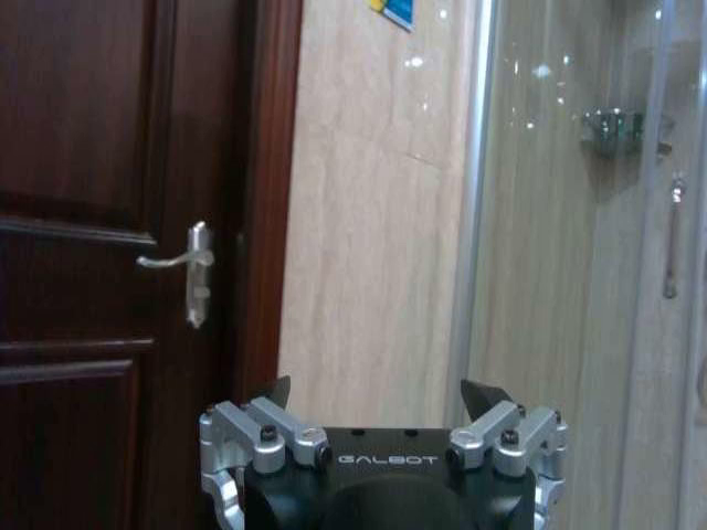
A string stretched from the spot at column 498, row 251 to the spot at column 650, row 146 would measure 0.337 m.
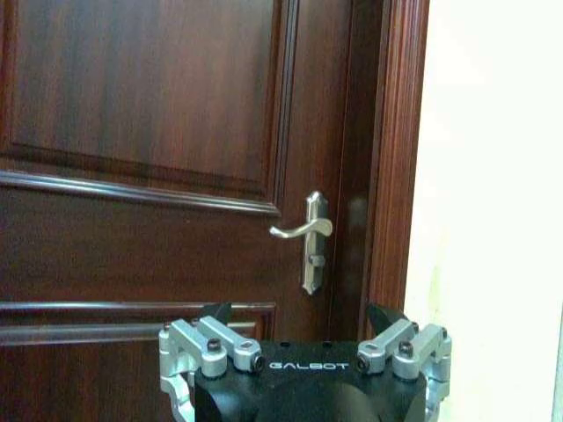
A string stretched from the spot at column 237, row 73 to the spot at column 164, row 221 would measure 0.222 m.
